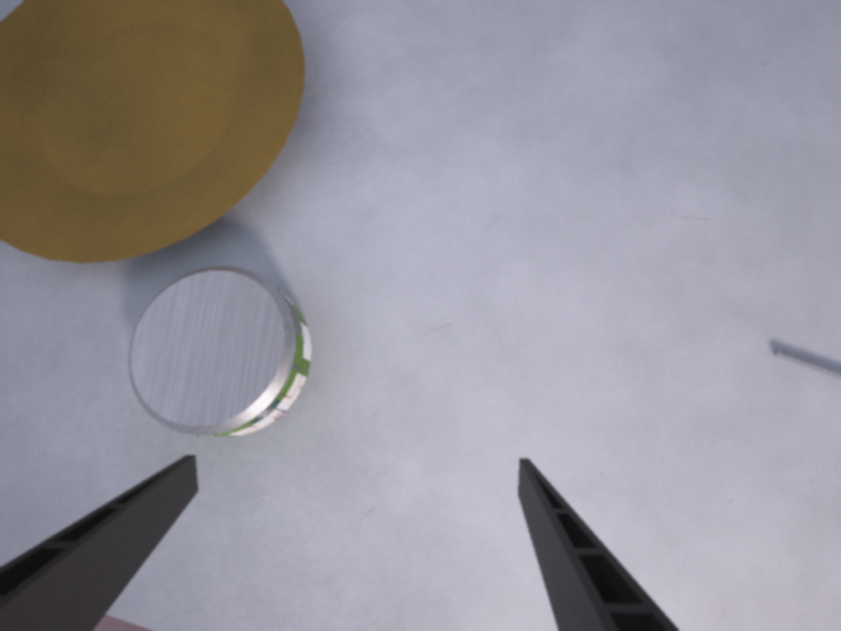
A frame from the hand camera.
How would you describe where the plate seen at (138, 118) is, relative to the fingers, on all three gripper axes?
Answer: left: 16.6 centimetres; up: 14.0 centimetres; forward: 19.8 centimetres
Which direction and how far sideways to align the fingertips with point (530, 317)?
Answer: right: 7.6 centimetres
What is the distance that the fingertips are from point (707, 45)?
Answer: 32.9 centimetres
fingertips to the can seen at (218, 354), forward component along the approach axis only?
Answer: 9.7 centimetres
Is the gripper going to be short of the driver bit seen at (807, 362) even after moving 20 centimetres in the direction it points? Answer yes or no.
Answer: no
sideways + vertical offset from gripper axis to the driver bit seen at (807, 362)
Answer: right: 20.9 centimetres; up: 0.5 centimetres
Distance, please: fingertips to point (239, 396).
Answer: 11.1 centimetres
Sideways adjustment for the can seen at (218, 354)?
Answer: left: 8.0 centimetres
